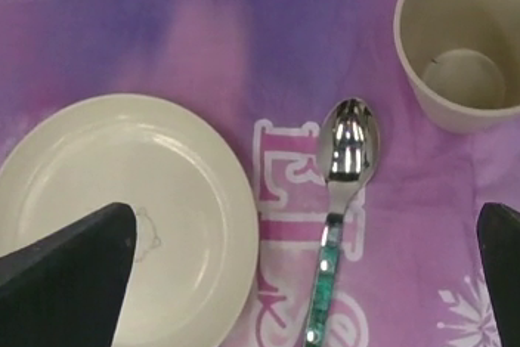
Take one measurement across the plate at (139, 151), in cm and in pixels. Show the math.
True size ≈ 19.7 cm
Edges: (35, 129), (225, 337)
Size in pixels = sqrt((225 - 35)^2 + (337 - 129)^2) = 282 px
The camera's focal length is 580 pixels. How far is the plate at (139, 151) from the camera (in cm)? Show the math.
Distance = focal length * true size / size in pixels = 580 * 19.7 / 282 = 40.5 cm
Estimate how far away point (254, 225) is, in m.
0.38
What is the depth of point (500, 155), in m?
0.38
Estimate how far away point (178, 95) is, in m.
0.42
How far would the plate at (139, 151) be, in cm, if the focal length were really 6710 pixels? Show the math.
Distance = focal length * true size / size in pixels = 6710 * 19.7 / 282 = 468.7 cm
